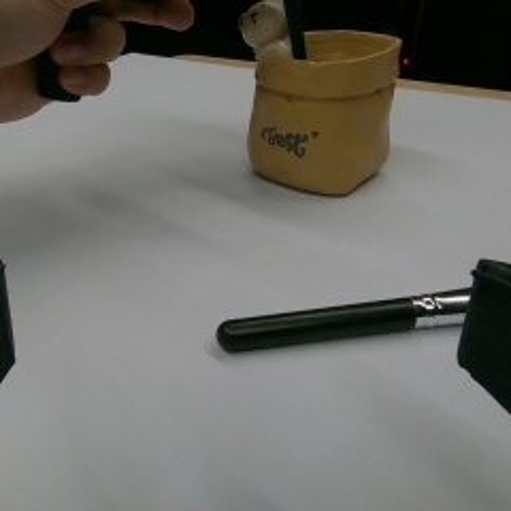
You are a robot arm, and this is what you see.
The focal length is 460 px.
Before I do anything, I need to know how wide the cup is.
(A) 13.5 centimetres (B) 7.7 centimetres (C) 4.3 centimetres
B
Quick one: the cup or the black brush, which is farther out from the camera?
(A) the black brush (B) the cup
B
